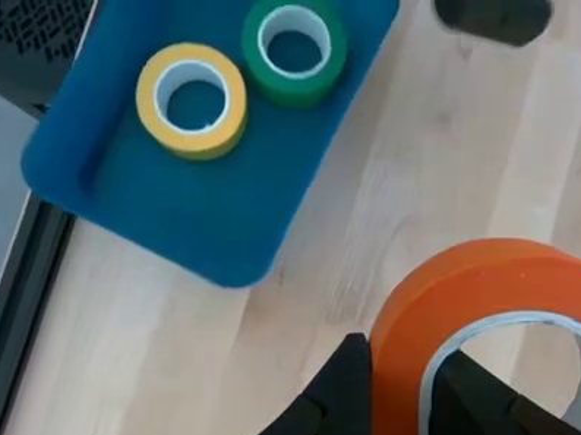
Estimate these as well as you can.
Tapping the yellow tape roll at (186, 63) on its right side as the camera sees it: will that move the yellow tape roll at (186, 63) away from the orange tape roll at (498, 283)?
Yes
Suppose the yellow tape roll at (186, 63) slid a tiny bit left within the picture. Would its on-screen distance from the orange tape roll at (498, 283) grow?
Yes
